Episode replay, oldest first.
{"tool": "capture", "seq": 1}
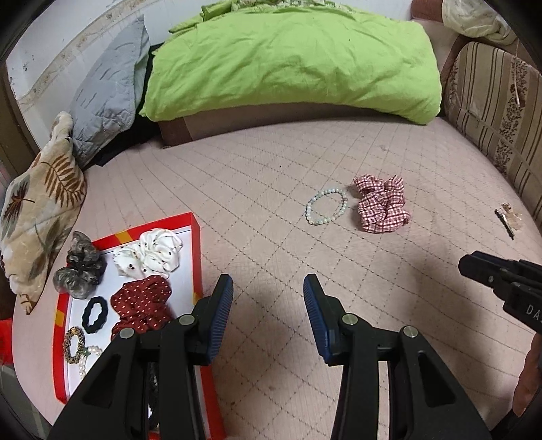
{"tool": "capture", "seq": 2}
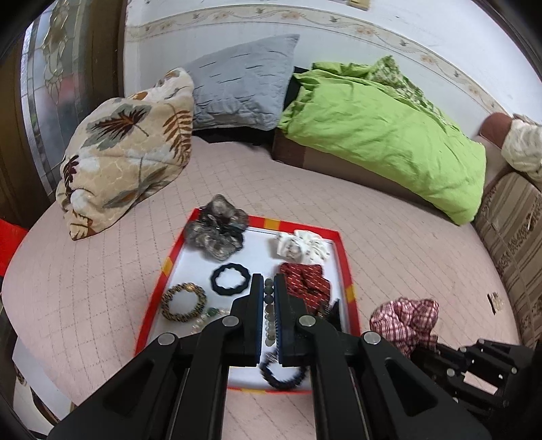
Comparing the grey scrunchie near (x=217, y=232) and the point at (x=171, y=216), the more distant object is the point at (x=171, y=216).
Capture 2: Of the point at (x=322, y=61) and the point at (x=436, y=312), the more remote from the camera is the point at (x=322, y=61).
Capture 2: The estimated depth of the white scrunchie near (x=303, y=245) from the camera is 29 cm.
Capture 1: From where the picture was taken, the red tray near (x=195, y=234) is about 25 cm away.
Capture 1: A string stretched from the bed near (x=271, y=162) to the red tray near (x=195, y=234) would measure 18 cm.
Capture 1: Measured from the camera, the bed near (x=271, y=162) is 34 cm away.
